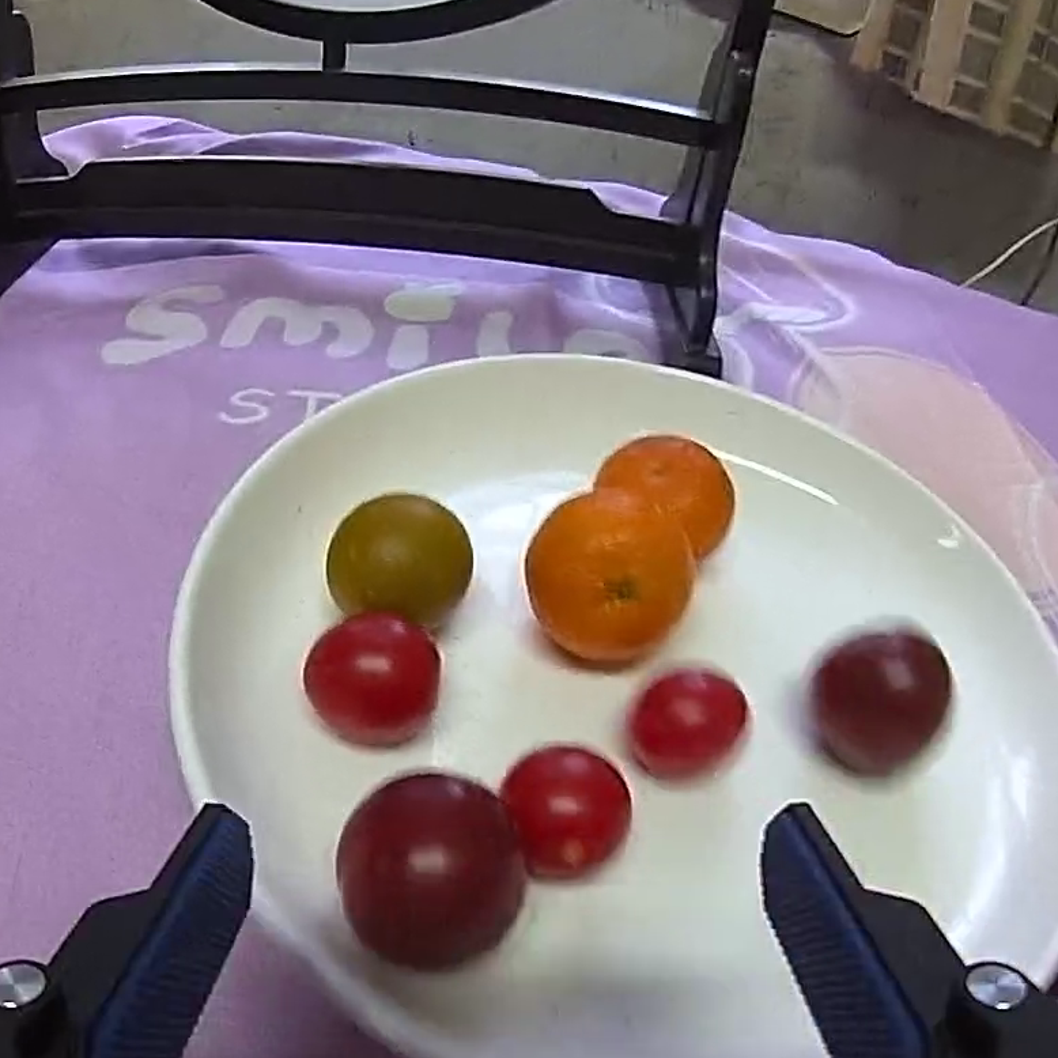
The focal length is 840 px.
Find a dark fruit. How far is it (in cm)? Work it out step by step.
Position in the image: (430, 866)
Edge pixels: (339, 894), (520, 848)
Apparent size = √((520 - 339)² + (894 - 848)²) = 187 px
Real size ≈ 3.5 cm
Distance = focal length · real size / apparent size = 840 · 3.5 / 187 = 15.7 cm
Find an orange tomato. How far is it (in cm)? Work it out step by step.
Position in the image: (611, 573)
Edge pixels: (553, 640), (660, 511)
Apparent size = √((660 - 553)² + (640 - 511)²) = 168 px
Real size ≈ 4.4 cm
Distance = focal length · real size / apparent size = 840 · 4.4 / 168 = 22.0 cm
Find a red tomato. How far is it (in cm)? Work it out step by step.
Position in the image: (566, 800)
Edge pixels: (547, 747), (593, 868)
Apparent size = √((593 - 547)² + (868 - 747)²) = 129 px
Real size ≈ 2.8 cm
Distance = focal length · real size / apparent size = 840 · 2.8 / 129 = 18.2 cm
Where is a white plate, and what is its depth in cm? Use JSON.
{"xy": [641, 1002], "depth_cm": 16.9}
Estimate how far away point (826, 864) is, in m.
0.096
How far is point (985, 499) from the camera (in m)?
0.321
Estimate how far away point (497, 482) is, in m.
0.278
